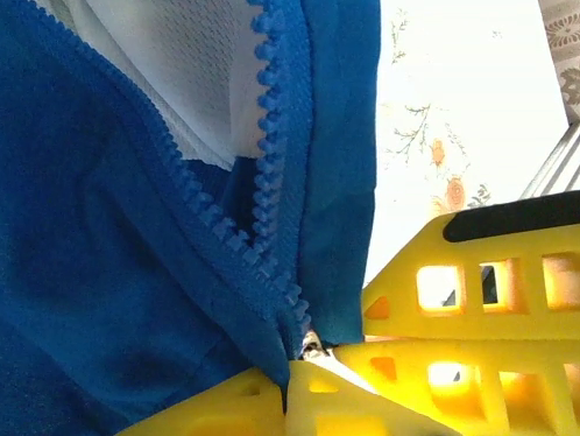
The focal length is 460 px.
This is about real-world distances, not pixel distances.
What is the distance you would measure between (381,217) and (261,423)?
0.23 meters

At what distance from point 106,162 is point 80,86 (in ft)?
0.07

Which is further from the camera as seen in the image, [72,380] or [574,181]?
[574,181]

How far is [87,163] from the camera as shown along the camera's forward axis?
0.12 m

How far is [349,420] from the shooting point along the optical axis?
72 mm

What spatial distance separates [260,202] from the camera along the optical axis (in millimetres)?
83

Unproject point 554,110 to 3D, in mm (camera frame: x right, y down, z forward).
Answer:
(308, -125, 532)

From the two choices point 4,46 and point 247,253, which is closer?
point 247,253

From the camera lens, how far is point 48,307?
11.5 cm

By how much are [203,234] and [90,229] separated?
0.156 ft

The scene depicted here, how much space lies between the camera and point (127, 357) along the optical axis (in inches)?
4.49

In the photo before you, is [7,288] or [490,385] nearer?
[490,385]

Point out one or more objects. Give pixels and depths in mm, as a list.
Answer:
- zipper teeth (271,82): 77 mm

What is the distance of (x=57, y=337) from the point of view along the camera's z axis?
0.12 meters

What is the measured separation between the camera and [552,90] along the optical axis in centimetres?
53.1

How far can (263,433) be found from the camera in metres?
0.07

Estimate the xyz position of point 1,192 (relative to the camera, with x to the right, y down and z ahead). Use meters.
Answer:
(-0.076, -0.007, 0.116)

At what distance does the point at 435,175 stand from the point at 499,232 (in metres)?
0.26
